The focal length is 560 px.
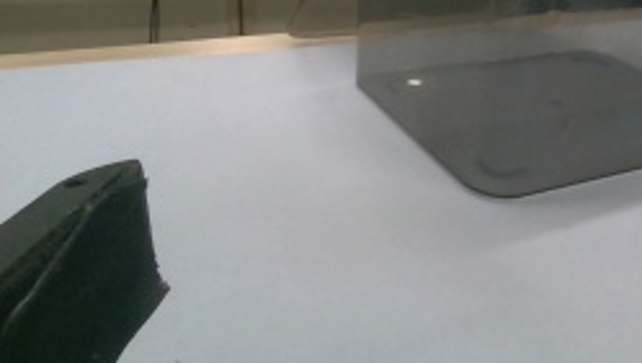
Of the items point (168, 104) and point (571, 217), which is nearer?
point (571, 217)

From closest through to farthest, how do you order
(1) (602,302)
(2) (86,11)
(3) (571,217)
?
(1) (602,302) < (3) (571,217) < (2) (86,11)

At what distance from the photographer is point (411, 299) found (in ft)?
0.679

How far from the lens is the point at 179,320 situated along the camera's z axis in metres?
0.199

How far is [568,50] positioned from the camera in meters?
0.225

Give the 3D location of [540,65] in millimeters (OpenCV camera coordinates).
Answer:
(92, -48, 225)

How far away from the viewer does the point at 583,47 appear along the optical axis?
22.7cm

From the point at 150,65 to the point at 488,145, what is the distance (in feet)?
0.806

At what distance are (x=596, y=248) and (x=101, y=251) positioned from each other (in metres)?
0.214

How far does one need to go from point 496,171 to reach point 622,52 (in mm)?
77

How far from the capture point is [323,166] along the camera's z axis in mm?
285

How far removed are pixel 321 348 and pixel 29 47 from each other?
1.412 metres

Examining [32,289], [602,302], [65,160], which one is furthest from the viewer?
[65,160]

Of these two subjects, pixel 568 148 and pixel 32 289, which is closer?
pixel 32 289

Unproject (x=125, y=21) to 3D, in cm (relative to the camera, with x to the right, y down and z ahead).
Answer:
(-48.4, -39.7, 139.9)

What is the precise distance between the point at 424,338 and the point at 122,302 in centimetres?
13.1

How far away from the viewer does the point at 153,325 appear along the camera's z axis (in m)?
0.197

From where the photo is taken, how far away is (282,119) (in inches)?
12.83

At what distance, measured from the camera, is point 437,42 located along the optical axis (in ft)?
0.866

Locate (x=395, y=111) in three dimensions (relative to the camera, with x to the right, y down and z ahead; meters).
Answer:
(0.044, -0.041, 0.322)

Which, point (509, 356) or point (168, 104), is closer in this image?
point (509, 356)

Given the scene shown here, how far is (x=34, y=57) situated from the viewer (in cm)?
45.9

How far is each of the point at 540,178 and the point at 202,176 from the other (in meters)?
0.162
